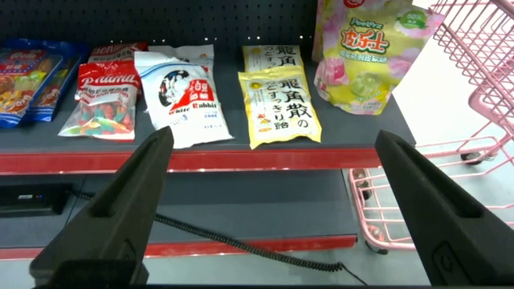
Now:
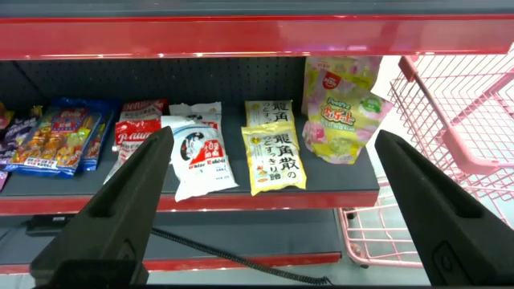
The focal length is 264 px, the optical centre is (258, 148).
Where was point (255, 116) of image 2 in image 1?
[255, 61]
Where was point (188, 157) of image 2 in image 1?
[168, 102]
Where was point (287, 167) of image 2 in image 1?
[296, 114]
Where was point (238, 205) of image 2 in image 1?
[232, 163]
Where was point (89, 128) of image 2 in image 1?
[45, 71]
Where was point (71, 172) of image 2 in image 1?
[15, 121]
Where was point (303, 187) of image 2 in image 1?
[318, 140]
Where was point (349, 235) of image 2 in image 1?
[366, 215]
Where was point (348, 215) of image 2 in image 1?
[364, 193]
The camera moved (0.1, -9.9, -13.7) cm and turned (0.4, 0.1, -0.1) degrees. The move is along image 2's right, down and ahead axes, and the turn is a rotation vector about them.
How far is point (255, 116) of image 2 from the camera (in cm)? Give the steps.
Same point in image 1: (255, 61)
Lens distortion: small
With the camera's turn undone = (255, 61) rotated by (-0.4, -0.1, 0.1) degrees = (255, 63)
Disparity in y = 63 - 116 = -53 px
Pixels from centre = 63 - 148 = -85 px
Depth = (focal length × move down - pixels from centre × move ahead) / disparity = (264 × (-9.9) - (-85) × (-13.7)) / (-53) = (-2613.6 - 1164.5) / (-53) = -3778.1 / (-53) = 71.3 cm
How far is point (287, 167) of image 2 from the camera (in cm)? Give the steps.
Same point in image 1: (296, 114)
Lens distortion: small
With the camera's turn undone = (296, 114) rotated by (-0.4, -0.1, 0.1) degrees = (296, 116)
Disparity in y = 116 - 167 = -51 px
Pixels from centre = 116 - 148 = -32 px
Depth = (focal length × move down - pixels from centre × move ahead) / disparity = (264 × (-9.9) - (-32) × (-13.7)) / (-51) = (-2613.6 - 438.4) / (-51) = -3052 / (-51) = 59.8 cm
